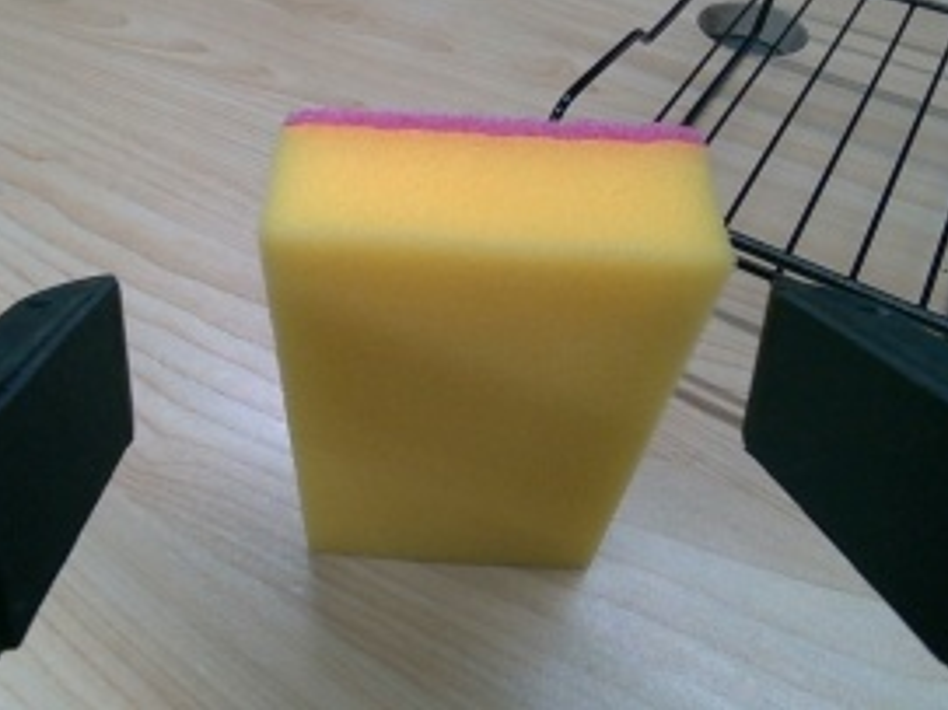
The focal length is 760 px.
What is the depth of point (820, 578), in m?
0.183
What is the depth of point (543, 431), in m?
0.142
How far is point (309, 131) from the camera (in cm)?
12.4
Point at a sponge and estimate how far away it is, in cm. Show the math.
Pixel: (484, 334)
Edge pixels: (275, 328), (687, 357)
Apparent size = sqrt((687 - 275)^2 + (357 - 328)^2) = 413 px
Real size ≈ 6.7 cm
Distance = focal length * real size / apparent size = 760 * 6.7 / 413 = 12.3 cm
